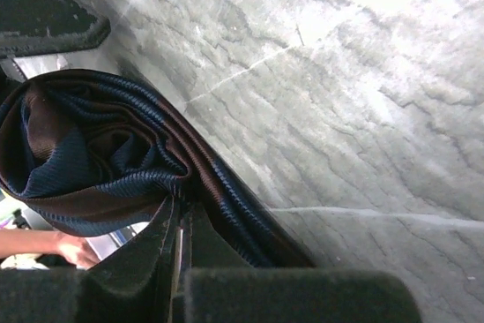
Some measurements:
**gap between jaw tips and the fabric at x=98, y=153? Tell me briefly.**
About 3.9 cm.

